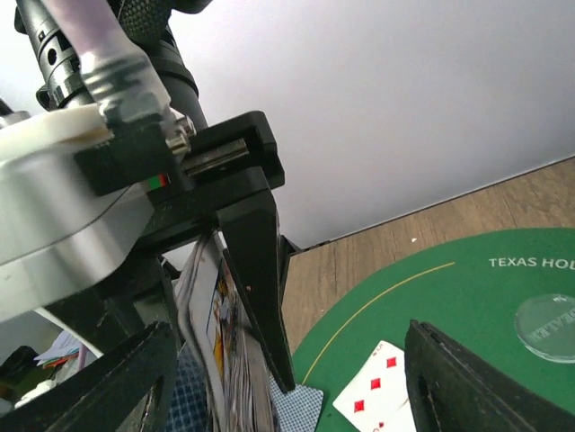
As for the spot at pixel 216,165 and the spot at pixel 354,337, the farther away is the spot at pixel 354,337.
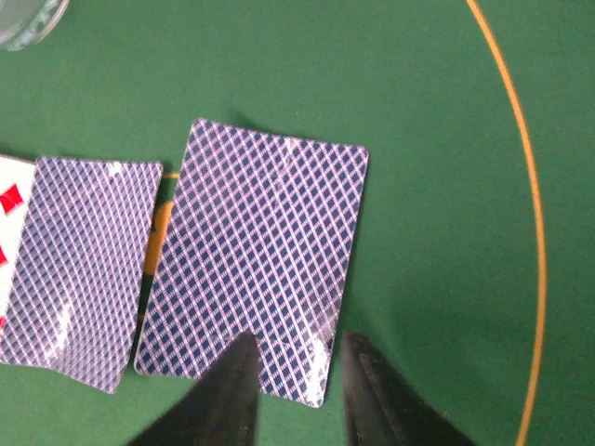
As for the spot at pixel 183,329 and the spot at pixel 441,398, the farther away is the spot at pixel 183,329.
